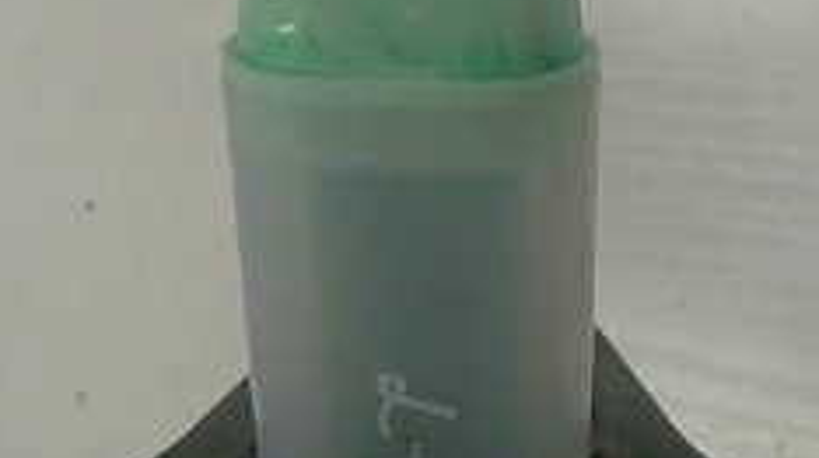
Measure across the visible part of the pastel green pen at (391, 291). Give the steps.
Real span ~ 2.3 cm
Edge pixels: (246, 291), (589, 291)
Span in pixels = 589 - 246 = 343 px
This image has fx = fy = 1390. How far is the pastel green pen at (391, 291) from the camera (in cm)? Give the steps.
Distance = focal length * real span / span in pixels = 1390 * 2.3 / 343 = 9.3 cm
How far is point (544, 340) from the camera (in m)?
0.092
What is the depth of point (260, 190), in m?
0.089
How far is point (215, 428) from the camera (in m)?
0.112
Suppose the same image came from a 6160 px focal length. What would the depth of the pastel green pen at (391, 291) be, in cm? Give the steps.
Distance = focal length * real span / span in pixels = 6160 * 2.3 / 343 = 41.3 cm
